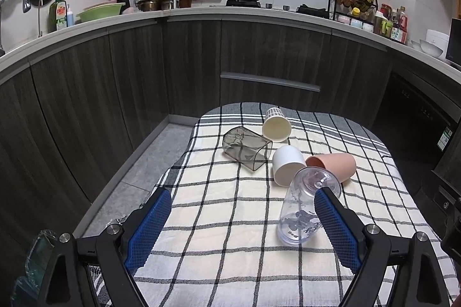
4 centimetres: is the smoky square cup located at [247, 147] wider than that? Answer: yes
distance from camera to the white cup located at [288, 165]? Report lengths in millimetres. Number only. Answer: 351
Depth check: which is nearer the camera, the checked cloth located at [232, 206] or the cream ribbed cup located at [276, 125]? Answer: checked cloth
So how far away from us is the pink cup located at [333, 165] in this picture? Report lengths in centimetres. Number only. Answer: 34.7
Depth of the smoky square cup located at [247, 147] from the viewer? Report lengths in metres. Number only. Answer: 0.394
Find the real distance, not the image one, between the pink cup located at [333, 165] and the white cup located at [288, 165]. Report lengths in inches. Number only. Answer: 3.6
